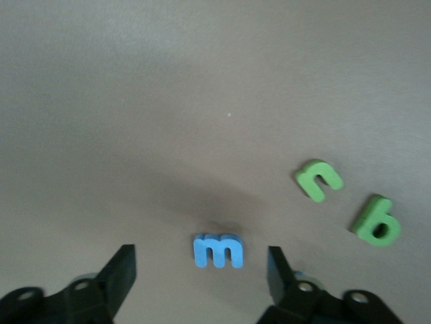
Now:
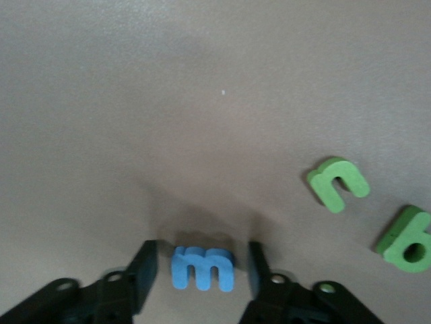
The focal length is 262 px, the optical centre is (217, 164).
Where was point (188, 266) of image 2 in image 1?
[207, 249]
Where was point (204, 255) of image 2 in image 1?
[219, 239]
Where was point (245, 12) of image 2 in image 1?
[243, 55]
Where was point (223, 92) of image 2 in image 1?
[228, 114]
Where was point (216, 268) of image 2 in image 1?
[229, 249]
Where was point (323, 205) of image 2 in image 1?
[308, 196]
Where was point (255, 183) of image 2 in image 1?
[256, 182]
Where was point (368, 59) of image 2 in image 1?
[336, 86]
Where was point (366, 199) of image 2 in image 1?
[341, 191]
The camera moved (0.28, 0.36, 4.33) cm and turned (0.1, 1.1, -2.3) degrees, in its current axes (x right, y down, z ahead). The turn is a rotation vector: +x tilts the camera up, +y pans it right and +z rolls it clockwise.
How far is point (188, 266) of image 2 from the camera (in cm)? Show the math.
Match in image 1: (207, 249)
Lens distortion: small
Without the rotation = (207, 249) rotated by (-0.1, -1.1, 2.3) degrees = (199, 249)
Disparity in y = 249 - 266 = -17 px
Pixels from centre = 249 - 164 = 85 px
Depth = (focal length · move down - pixels from centre · move ahead) / disparity = (262 · 0.36 - 85 · 4.33) / (-17) = (94.32 - 368.05) / (-17) = -273.73 / (-17) = 16.1 cm
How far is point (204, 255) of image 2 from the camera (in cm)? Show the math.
Match in image 1: (219, 239)
Lens distortion: small
Without the rotation = (219, 239) rotated by (-0.1, -1.1, 2.3) degrees = (211, 239)
Disparity in y = 239 - 255 = -16 px
Pixels from centre = 239 - 164 = 75 px
Depth = (focal length · move down - pixels from centre · move ahead) / disparity = (262 · 0.36 - 75 · 4.33) / (-16) = (94.32 - 324.75) / (-16) = -230.43 / (-16) = 14.4 cm
